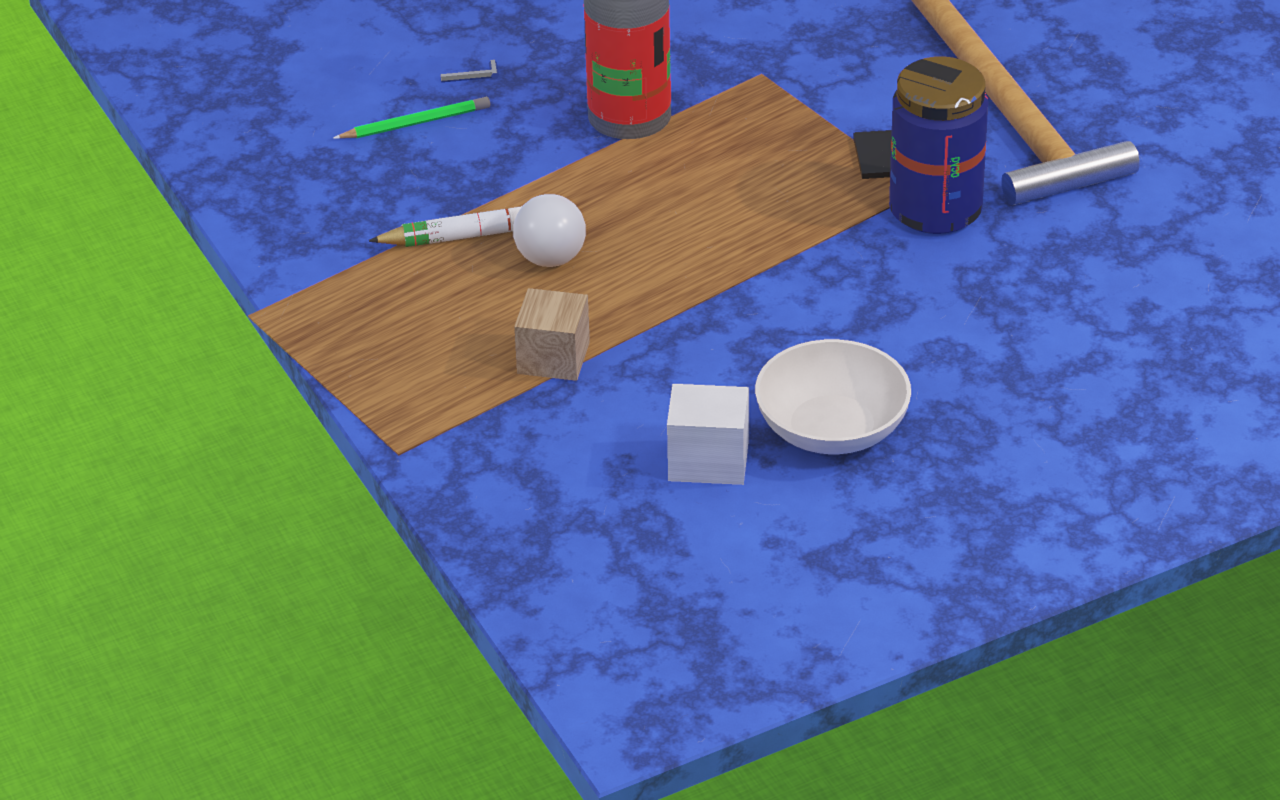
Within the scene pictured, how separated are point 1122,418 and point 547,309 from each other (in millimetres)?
437

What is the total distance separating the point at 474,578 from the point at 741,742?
0.24m

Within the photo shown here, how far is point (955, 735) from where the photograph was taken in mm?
3186

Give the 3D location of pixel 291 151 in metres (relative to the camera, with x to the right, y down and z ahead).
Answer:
(-0.286, -0.204, 2.826)

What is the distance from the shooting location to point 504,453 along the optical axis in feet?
8.32

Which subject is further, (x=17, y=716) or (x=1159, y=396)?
(x=17, y=716)

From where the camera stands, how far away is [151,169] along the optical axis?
2.83 m

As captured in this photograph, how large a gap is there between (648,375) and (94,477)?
1049mm

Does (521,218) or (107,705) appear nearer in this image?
(521,218)

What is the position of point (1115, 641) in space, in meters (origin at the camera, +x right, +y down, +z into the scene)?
(0.453, 0.230, 3.275)

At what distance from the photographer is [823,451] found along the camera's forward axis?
2.50 m

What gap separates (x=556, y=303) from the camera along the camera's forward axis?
2593 mm

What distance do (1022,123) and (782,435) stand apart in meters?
0.44

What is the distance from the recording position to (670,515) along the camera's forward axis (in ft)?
8.14

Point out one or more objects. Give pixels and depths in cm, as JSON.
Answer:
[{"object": "jar", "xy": [938, 145], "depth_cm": 265.8}, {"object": "block", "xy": [707, 434], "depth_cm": 247.7}]

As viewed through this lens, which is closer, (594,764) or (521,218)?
(594,764)

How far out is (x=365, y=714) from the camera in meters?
3.22

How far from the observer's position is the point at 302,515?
3.43 meters
